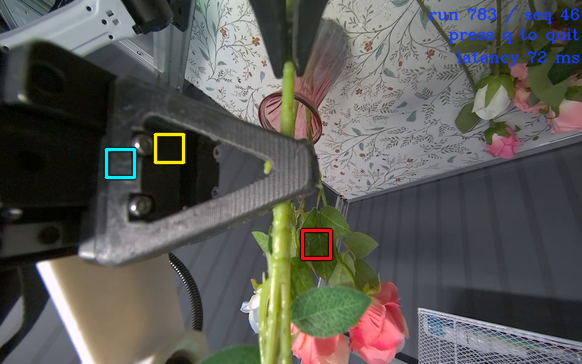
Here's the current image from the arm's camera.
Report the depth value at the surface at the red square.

26.8 cm

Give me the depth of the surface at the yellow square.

8.5 cm

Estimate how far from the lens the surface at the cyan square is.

7.1 cm

